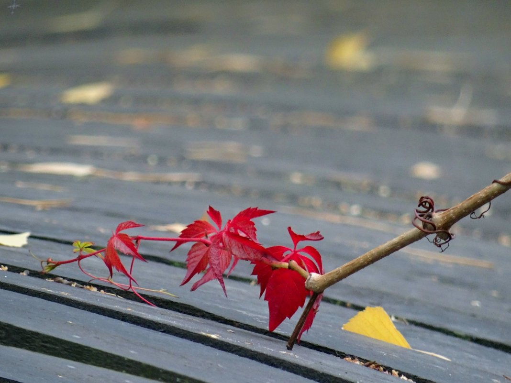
A gripper closing on the tendril coil needs an opening of about 1.4 cm.
At its longest, the red leaf near (221, 245) measures roughly 4.9 cm.
Comparing the tendril coil and the dried leaf fragment near (59, 169), the one that measures more along its longest axis is the dried leaf fragment.
The direct distance between the red leaf near (221, 245) and the red leaves cluster near (232, 251) works out to 0.7 cm.
